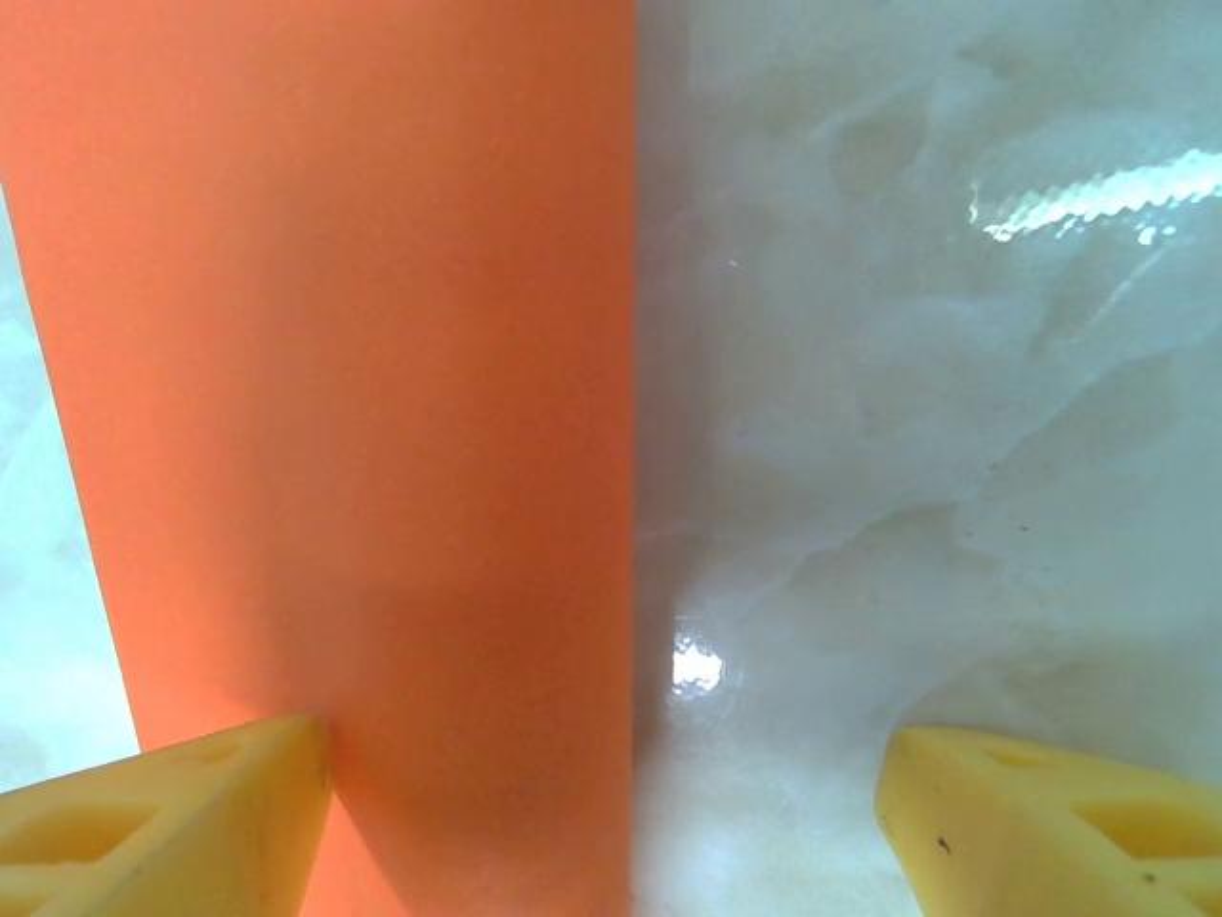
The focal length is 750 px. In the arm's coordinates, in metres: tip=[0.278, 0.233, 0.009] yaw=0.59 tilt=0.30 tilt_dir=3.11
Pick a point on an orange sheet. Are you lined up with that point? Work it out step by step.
Orange sheet: at (325, 230)
Where the gripper would land: (616, 750)
Gap right in the picture ≈ -0.027 m
Gap up in the picture ≈ 0.062 m
Picture right, in the arm's axes = (cos(yaw), sin(yaw)) = (cos(0.59), sin(0.59)) = (0.831, 0.556)
Picture up, in the arm's axes = (-sin(yaw), cos(yaw)) = (-0.556, 0.831)
Move = gap right * picture right + gap up * picture up = -0.027 * (0.831, 0.556) + 0.062 * (-0.556, 0.831) = (-0.057, 0.037) m
Goal = tip + move = (0.278, 0.233) + (-0.057, 0.037) = (0.221, 0.270) m
Length of the move = sqrt((-0.057)^2 + 0.037^2) = 0.068 m
Lined up (within 0.02 m)? 0.068 >= 0.02, so no
